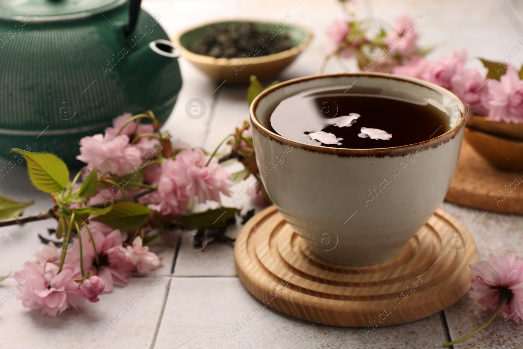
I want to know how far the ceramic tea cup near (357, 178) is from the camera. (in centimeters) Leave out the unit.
30.8

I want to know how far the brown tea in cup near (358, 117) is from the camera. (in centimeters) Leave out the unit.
34.2

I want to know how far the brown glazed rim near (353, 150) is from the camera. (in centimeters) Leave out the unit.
30.2

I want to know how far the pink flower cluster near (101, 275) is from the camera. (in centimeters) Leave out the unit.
35.7

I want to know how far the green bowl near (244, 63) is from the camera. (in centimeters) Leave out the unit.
55.9

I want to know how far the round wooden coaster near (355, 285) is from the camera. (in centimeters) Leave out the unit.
33.4

